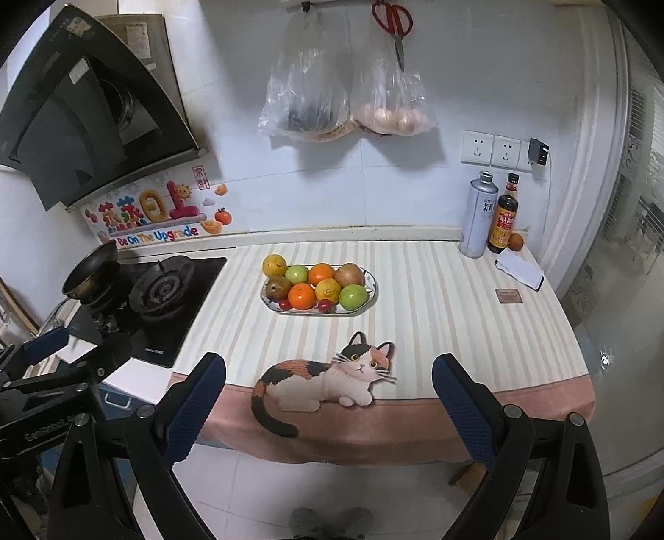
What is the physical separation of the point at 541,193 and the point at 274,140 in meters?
0.795

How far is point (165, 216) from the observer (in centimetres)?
79.7

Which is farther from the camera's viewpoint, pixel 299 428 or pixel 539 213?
pixel 539 213

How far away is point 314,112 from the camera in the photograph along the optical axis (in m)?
0.462

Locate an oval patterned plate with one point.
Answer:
(370, 290)

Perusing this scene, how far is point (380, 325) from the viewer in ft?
1.823

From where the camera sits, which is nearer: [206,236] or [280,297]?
[280,297]

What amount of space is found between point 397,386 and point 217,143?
2.420 feet

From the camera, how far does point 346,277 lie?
1.953 feet

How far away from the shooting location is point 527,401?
0.360 m

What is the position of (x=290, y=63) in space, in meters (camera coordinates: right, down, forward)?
(-0.078, -0.405, 0.389)

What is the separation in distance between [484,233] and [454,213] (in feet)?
0.374

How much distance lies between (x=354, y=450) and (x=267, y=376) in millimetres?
227

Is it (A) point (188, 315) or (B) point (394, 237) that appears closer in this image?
(A) point (188, 315)

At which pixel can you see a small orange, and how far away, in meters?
(516,242), 0.656 meters

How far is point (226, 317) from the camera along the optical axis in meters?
0.620

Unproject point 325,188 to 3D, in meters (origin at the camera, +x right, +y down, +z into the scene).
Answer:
(-0.017, -0.225, 0.699)

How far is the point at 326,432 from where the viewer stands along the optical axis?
0.393 metres

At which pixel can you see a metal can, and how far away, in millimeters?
(479, 214), 595 millimeters

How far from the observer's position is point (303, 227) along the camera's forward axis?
0.797 meters
